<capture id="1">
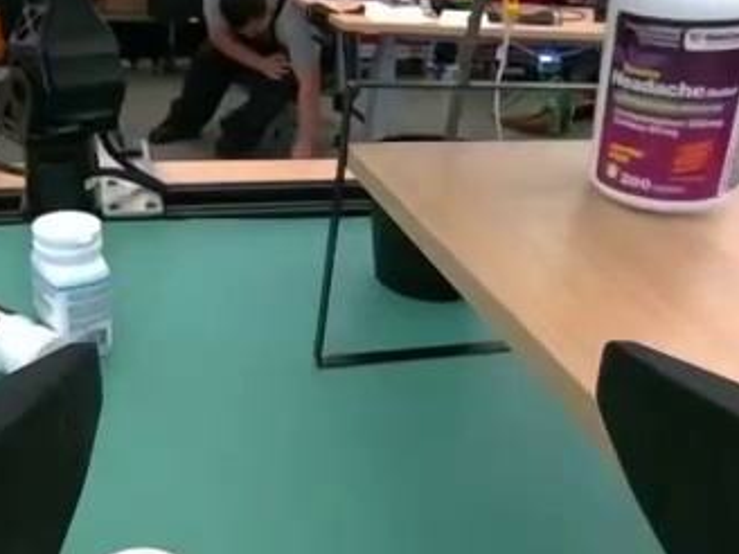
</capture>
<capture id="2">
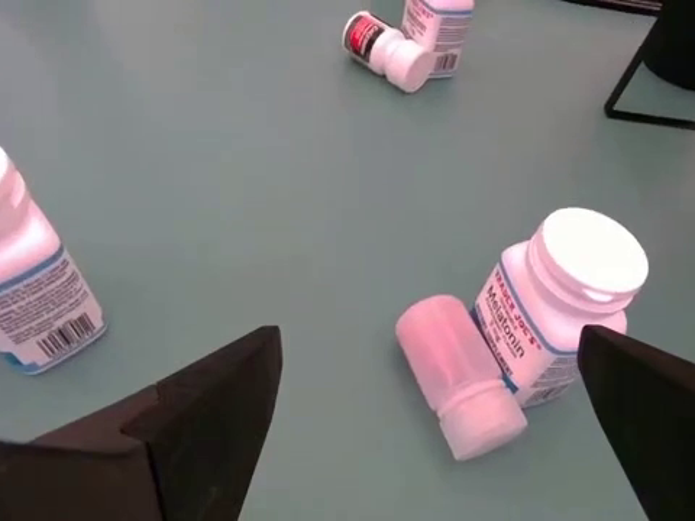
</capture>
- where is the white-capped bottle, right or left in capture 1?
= left
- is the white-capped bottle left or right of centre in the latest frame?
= right
